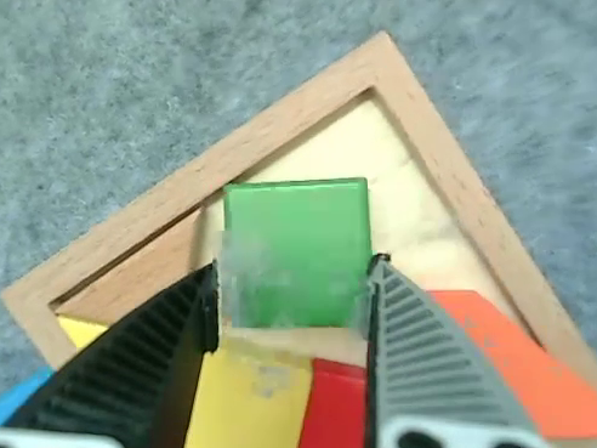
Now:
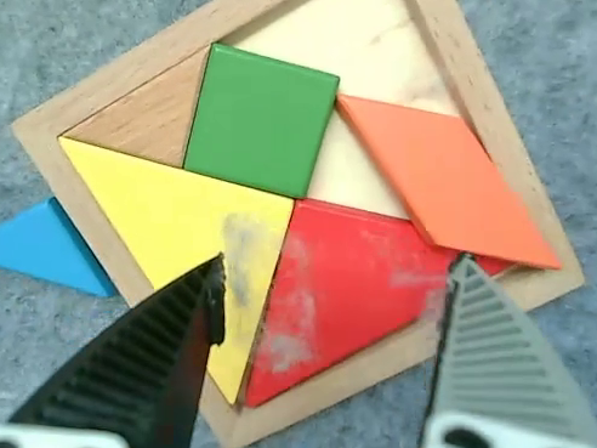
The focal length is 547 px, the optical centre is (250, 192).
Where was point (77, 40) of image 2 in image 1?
[66, 196]
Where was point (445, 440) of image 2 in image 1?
on the gripper
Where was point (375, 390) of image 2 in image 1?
out of view
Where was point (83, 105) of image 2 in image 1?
[75, 267]
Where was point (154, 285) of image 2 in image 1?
out of view
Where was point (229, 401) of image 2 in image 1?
out of view
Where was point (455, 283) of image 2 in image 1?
on the gripper
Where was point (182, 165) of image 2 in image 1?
hidden
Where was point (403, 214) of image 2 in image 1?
hidden
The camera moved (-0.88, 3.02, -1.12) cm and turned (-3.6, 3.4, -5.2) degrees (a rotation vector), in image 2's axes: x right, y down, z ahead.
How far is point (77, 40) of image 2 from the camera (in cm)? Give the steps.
Same point in image 1: (66, 196)
Lens distortion: small
Corrected for the turn = (66, 196) rotated by (3.6, -3.4, 5.2) degrees = (31, 143)
Parallax in y = 143 − 40 = 103 px
Pixels from centre = 143 − 192 = -49 px
Depth = (focal length × move down − pixels from centre × move ahead) / parallax = (547 × 3.02 − (-49) × (-1.12)) / 103 = (1651.94 − 54.88) / 103 = 1597.06 / 103 = 15.5 cm
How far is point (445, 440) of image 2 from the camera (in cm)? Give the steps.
Same point in image 1: it moves with the camera, so can't triangulate
Depth ≈ 7.2 cm
